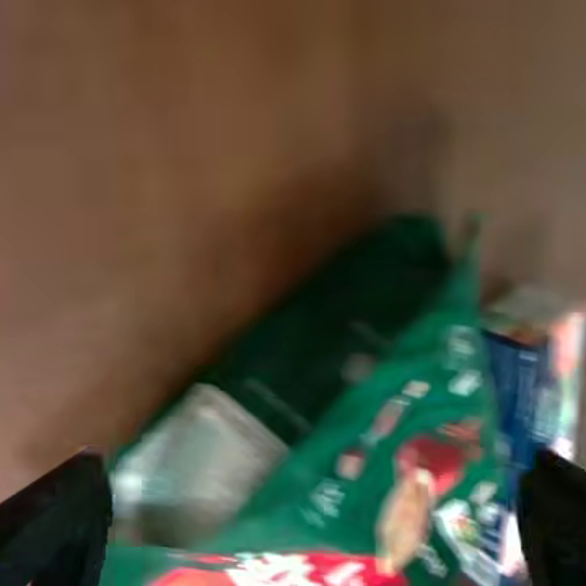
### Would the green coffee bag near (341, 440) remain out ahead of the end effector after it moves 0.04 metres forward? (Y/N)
Y

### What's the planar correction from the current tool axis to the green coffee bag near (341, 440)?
0.007 metres to the right; 0.059 metres down

